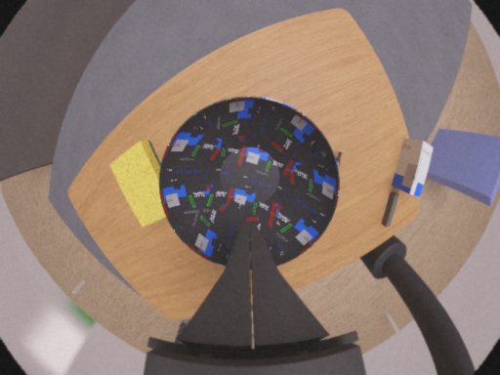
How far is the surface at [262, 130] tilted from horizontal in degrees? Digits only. 52
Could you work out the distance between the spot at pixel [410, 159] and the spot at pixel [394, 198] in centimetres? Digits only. 6.8
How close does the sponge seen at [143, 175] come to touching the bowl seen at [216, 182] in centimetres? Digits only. 3.6
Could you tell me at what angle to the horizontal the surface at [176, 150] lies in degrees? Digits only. 67
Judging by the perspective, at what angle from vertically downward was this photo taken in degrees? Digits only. 17
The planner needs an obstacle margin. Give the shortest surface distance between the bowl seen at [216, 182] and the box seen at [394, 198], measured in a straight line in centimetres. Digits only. 15.4
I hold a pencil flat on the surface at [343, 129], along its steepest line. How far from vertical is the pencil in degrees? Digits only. 90
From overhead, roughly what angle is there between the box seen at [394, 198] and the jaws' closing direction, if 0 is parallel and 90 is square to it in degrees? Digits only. 86
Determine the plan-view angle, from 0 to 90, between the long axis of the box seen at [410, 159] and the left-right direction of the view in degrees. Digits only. 78
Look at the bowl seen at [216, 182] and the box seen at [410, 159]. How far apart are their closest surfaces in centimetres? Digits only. 14.4
